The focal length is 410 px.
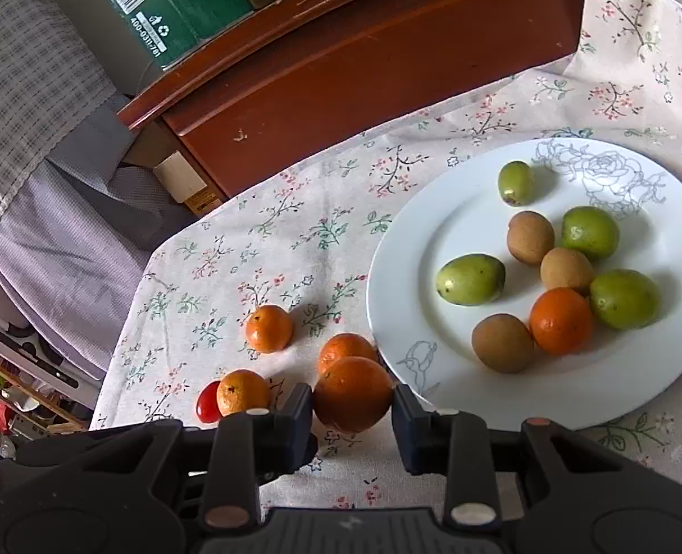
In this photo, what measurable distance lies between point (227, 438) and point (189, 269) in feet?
1.221

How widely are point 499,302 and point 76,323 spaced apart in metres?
0.664

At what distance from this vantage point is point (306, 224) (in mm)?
359

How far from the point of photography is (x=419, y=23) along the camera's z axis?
303 millimetres

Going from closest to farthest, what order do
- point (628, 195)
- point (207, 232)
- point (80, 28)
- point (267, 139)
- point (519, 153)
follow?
point (628, 195) < point (519, 153) < point (267, 139) < point (207, 232) < point (80, 28)

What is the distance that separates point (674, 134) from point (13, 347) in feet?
3.374

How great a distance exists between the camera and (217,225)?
1.450 feet

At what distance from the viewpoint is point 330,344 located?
0.731 ft

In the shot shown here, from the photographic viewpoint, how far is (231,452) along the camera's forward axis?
7.6 cm

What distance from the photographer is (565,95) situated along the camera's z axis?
11.36 inches

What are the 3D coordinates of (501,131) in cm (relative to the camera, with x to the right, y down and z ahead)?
(13.0, -12.0, 30.9)

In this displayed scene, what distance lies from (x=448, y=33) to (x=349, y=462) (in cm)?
33.6

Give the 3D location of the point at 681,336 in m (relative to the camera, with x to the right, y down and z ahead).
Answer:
(0.150, 0.024, 0.138)

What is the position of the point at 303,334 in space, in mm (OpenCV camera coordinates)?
(-25, 38, 274)

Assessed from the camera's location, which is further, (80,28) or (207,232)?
(80,28)

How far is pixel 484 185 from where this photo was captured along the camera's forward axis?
26.9cm

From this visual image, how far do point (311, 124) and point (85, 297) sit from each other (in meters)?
0.478

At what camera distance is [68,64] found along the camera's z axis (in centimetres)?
49.8

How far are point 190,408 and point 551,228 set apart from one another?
0.270 m

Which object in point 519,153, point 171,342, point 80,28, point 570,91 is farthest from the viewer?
point 80,28

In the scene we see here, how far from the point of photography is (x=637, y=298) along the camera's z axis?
149mm

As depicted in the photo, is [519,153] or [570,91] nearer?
[519,153]

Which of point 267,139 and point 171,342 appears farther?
point 267,139
